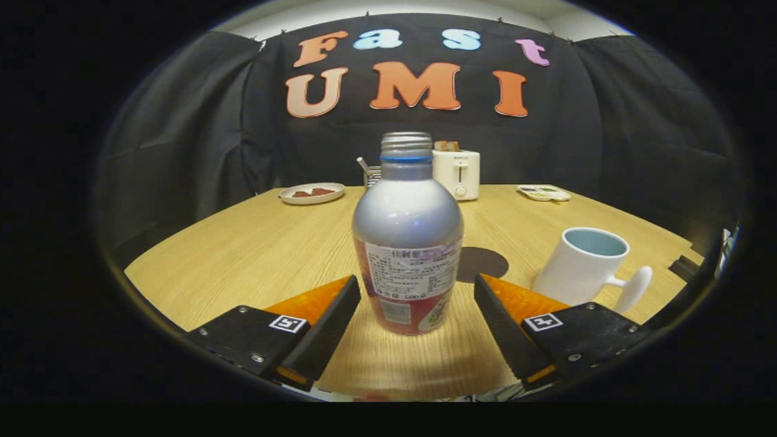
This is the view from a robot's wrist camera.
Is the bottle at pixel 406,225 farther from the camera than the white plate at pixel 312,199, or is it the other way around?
Of the two, the bottle at pixel 406,225 and the white plate at pixel 312,199, the farther is the white plate.
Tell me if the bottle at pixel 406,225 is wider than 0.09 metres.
no
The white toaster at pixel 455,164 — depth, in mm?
In camera coordinates, the white toaster at pixel 455,164 has a depth of 515 millimetres.
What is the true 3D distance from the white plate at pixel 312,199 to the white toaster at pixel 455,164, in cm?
The real-world distance between the white plate at pixel 312,199 and the white toaster at pixel 455,164 is approximately 35.5 centimetres.
